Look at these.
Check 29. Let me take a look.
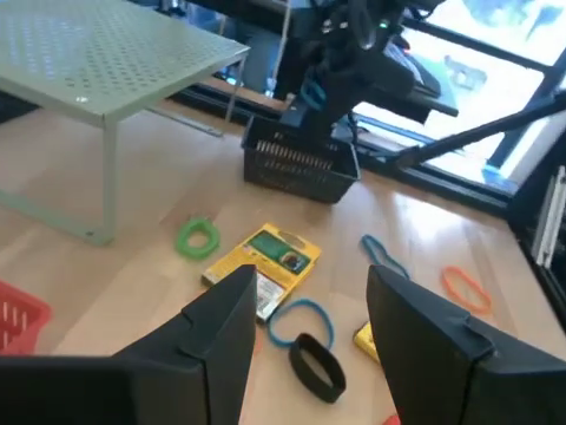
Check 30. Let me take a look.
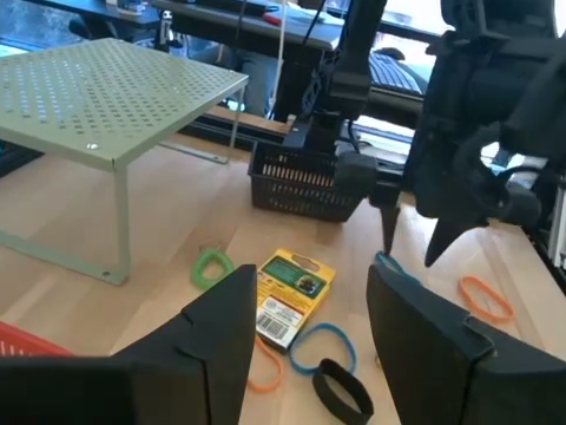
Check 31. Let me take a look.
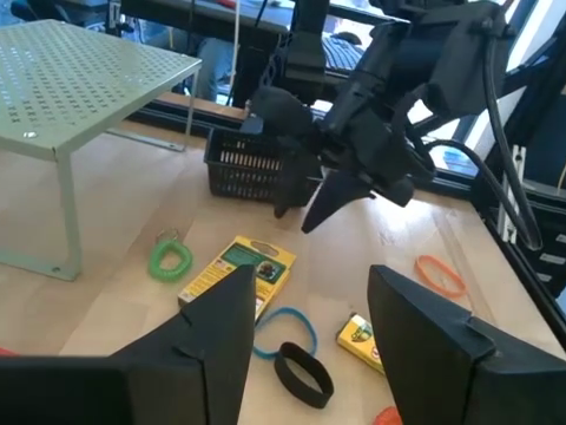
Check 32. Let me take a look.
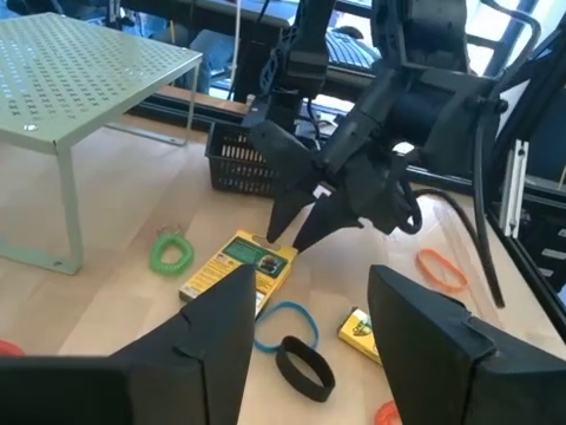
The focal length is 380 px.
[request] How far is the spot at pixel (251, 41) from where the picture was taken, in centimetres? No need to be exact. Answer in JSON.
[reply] {"estimate_cm": 87}
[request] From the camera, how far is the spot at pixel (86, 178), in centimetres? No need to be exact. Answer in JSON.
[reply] {"estimate_cm": 45}
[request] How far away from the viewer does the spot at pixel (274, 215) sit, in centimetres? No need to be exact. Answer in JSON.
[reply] {"estimate_cm": 39}
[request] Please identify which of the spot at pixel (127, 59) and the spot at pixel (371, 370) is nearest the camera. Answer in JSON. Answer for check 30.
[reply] {"estimate": "spot at pixel (371, 370)"}
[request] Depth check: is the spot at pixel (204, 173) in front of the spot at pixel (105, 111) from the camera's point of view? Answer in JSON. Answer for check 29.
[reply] {"estimate": false}
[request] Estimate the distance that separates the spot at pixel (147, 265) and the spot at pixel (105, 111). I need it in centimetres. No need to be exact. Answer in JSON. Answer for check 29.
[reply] {"estimate_cm": 14}
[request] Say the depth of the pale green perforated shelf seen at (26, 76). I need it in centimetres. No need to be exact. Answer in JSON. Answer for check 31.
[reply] {"estimate_cm": 34}
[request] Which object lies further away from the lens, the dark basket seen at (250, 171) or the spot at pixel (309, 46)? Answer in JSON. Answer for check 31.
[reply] {"estimate": "spot at pixel (309, 46)"}
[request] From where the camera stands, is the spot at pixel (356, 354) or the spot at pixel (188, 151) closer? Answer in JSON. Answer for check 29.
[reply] {"estimate": "spot at pixel (356, 354)"}
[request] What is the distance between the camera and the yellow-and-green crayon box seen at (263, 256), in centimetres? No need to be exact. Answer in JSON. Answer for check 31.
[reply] {"estimate_cm": 40}
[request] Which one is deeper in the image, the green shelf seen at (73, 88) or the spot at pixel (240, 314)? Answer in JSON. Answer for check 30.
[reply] {"estimate": "green shelf seen at (73, 88)"}
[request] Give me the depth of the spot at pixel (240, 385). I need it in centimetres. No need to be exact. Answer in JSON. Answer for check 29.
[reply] {"estimate_cm": 8}
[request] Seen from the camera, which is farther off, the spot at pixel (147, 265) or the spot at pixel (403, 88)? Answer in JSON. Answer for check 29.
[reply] {"estimate": "spot at pixel (403, 88)"}
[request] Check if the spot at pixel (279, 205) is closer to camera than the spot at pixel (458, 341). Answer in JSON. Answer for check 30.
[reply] {"estimate": false}
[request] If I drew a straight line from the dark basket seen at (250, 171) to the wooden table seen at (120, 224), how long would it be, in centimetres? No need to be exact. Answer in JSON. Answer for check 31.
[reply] {"estimate_cm": 16}
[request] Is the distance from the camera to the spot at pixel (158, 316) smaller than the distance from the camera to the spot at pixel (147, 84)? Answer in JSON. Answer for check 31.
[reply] {"estimate": true}
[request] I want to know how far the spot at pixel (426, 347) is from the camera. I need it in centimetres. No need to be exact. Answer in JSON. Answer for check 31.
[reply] {"estimate_cm": 7}
